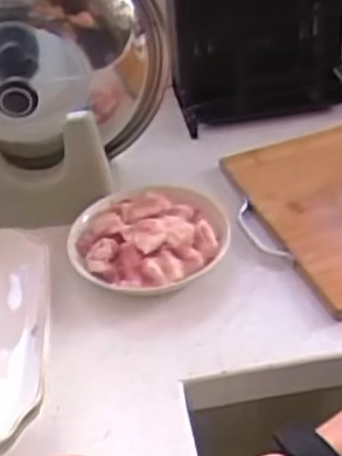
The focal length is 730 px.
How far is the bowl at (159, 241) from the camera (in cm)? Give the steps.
Endpoints: (69, 259), (229, 223)
Actual size ≈ 18.1 cm
Size in the image = √((229 − 69)² + (259 − 223)²) = 164 px
Depth = focal length × actual size / size in the image = 730 × 18.1 / 164 = 80.6 cm
